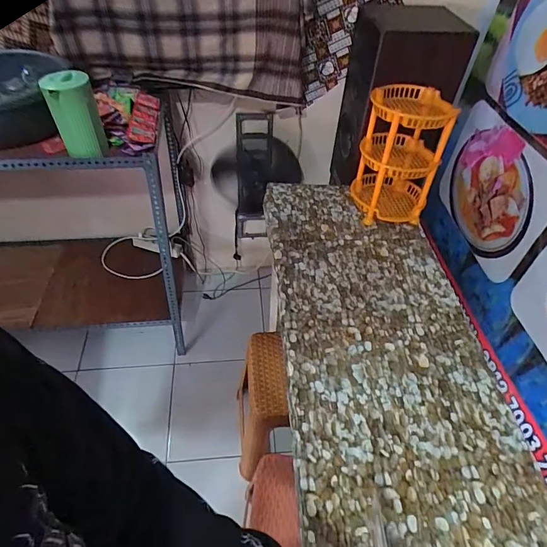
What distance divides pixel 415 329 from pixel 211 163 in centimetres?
107.5

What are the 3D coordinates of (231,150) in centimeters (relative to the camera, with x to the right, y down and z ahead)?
(-16.8, -49.1, 157.4)

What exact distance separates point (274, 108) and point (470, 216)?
849 millimetres

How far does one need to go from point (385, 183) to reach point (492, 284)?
20.24 inches

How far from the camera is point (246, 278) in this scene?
2014 millimetres

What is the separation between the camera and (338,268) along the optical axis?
1.062m

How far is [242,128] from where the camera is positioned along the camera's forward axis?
1.576 meters

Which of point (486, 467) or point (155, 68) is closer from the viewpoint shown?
point (486, 467)

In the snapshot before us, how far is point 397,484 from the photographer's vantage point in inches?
28.04

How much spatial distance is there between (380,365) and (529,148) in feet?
2.802

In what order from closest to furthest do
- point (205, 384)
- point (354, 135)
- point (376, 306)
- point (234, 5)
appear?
point (376, 306) < point (234, 5) < point (354, 135) < point (205, 384)

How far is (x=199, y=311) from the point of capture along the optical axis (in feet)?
6.233

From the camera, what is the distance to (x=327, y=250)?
110.6 cm

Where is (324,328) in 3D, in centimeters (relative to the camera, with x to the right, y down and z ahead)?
(12.0, 12.9, 93.2)

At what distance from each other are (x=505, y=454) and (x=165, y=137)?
1447 millimetres

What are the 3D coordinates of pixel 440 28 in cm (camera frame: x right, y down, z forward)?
(47.1, -69.3, 110.9)

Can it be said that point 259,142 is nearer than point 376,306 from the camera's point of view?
No

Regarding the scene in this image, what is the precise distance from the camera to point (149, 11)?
108.0 cm

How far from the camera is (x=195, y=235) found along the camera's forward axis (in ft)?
6.221

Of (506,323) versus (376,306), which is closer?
(376,306)

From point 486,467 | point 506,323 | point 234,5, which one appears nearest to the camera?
point 486,467

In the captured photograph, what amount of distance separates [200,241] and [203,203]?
0.763ft

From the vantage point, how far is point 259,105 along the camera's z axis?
139.2 cm
